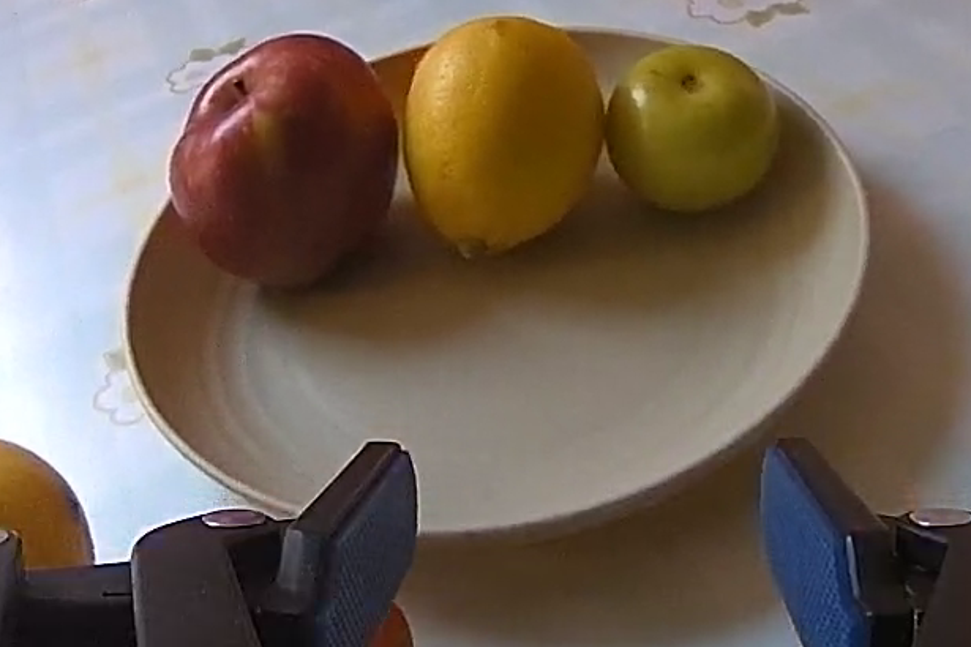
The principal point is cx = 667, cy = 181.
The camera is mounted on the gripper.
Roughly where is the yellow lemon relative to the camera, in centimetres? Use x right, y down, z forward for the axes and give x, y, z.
(-2.3, -1.4, 30.5)
